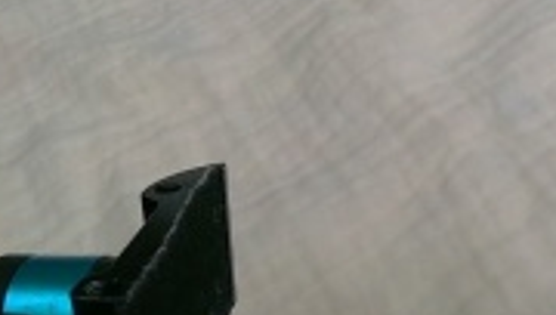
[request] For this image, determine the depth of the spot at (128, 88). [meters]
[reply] Approximately 0.227 meters
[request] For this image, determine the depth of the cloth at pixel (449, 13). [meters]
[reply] Approximately 0.210 meters
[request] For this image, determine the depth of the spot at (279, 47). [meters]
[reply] Approximately 0.220 meters
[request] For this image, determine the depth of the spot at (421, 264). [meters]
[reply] Approximately 0.158 meters
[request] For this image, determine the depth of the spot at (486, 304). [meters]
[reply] Approximately 0.148 meters
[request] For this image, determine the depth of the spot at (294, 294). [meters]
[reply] Approximately 0.162 meters
